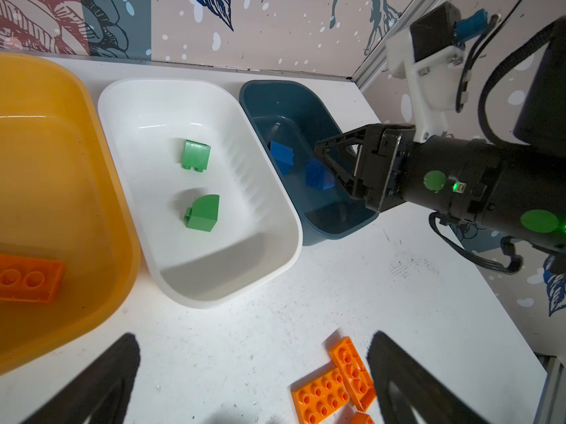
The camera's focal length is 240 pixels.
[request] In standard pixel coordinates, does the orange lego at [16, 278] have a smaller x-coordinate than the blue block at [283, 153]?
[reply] yes
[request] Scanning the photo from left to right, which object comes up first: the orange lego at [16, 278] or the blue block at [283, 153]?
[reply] the orange lego
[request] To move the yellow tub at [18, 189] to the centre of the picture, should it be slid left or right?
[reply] right
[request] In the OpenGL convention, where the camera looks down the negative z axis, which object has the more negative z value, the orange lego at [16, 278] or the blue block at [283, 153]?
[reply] the blue block
